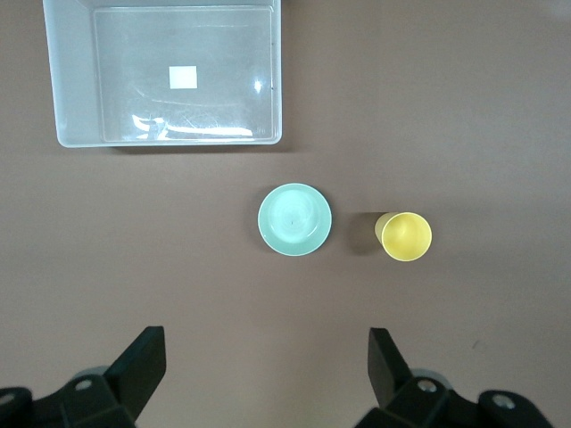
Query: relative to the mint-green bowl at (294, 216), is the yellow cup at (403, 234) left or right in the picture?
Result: Right
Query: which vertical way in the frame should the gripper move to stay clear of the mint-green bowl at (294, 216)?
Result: Down
